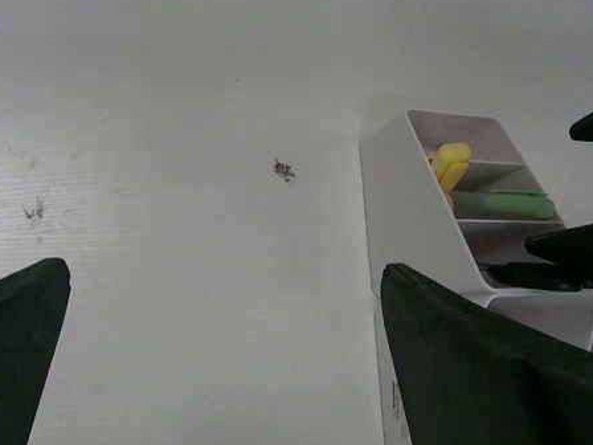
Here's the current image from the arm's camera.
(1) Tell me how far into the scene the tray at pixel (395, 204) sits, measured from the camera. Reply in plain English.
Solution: From where the picture was taken, the tray at pixel (395, 204) is about 41.2 cm away.
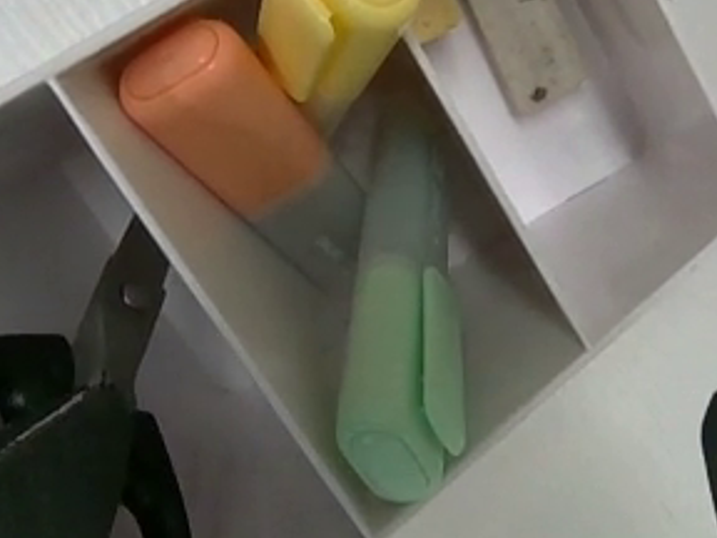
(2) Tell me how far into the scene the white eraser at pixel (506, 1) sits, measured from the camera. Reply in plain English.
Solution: From where the picture was taken, the white eraser at pixel (506, 1) is about 24.0 cm away.
